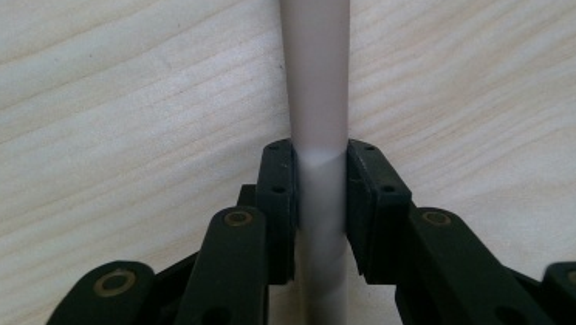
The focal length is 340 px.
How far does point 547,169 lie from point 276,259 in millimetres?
98

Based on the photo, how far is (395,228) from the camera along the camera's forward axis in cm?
7.8

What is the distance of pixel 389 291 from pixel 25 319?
12.2 cm

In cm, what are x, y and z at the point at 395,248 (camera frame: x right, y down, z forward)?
(2.6, 2.1, 8.0)

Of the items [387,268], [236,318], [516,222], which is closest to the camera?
[236,318]

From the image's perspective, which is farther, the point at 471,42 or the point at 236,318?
the point at 471,42

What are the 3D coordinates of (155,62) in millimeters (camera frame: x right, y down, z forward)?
(-45, -34, 115)

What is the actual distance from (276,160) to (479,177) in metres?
0.071

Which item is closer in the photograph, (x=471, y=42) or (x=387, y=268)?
(x=387, y=268)

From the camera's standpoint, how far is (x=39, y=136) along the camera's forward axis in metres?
0.115

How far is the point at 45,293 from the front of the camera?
0.369 feet

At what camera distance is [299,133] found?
89 millimetres

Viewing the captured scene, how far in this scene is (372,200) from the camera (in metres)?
0.077

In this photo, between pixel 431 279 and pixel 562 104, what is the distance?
0.305ft

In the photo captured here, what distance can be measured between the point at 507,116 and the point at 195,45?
0.355 feet

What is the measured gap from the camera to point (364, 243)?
0.081m

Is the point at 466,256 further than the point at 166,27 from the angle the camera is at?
No

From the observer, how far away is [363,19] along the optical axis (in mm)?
114

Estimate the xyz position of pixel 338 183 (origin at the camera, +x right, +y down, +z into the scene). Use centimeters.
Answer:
(1.4, 0.6, 9.1)

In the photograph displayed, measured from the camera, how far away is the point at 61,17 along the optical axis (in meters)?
0.116

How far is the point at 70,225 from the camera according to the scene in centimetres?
11.3

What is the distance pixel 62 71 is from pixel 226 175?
66 millimetres

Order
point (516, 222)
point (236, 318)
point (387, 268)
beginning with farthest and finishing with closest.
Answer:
1. point (516, 222)
2. point (387, 268)
3. point (236, 318)
